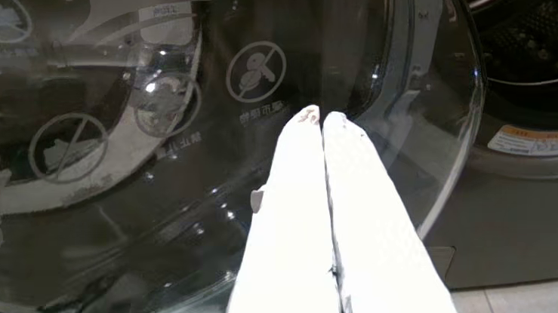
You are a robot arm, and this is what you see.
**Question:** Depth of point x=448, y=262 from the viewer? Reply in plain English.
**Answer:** The distance from the camera to point x=448, y=262 is 31 inches.

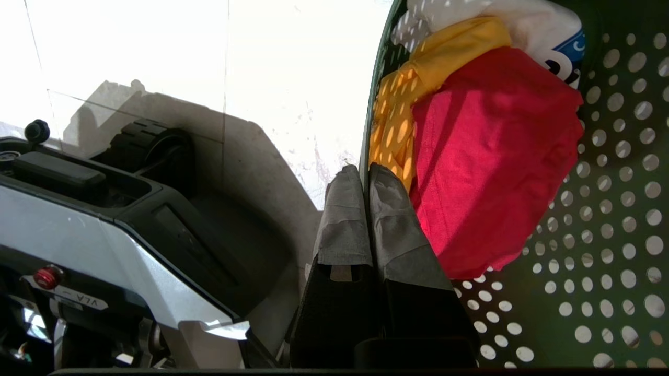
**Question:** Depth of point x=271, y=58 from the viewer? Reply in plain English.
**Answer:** The distance from the camera to point x=271, y=58 is 18 inches.

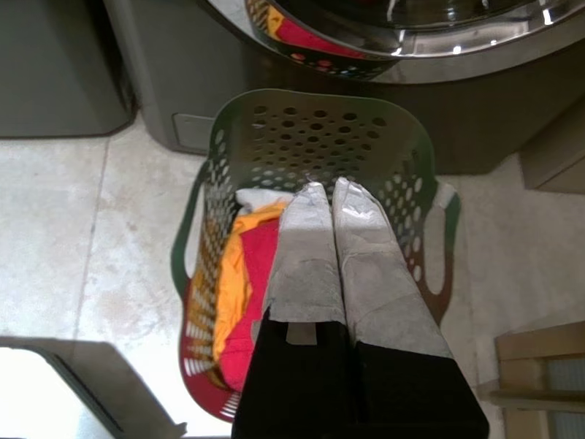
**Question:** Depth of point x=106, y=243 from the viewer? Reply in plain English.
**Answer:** The distance from the camera to point x=106, y=243 is 31 inches.

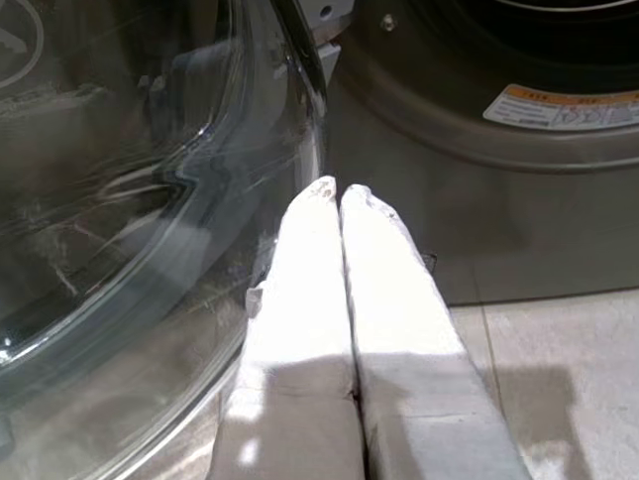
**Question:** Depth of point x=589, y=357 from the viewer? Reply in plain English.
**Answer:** The distance from the camera to point x=589, y=357 is 32 inches.

